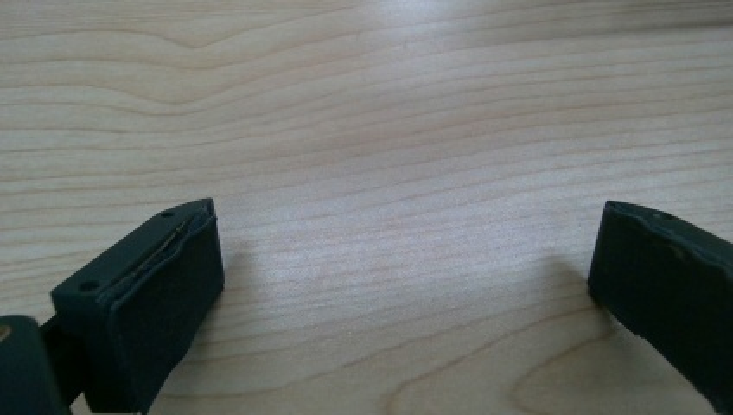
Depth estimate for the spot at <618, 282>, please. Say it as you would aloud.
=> seventy-six millimetres
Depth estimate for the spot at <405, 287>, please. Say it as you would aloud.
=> one hundred millimetres
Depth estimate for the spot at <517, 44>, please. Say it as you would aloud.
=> one hundred thirty-six millimetres
